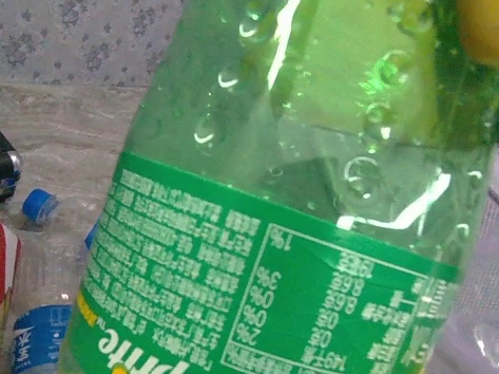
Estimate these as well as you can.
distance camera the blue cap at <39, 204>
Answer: 40.0 cm
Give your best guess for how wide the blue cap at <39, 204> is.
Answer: 2.6 cm
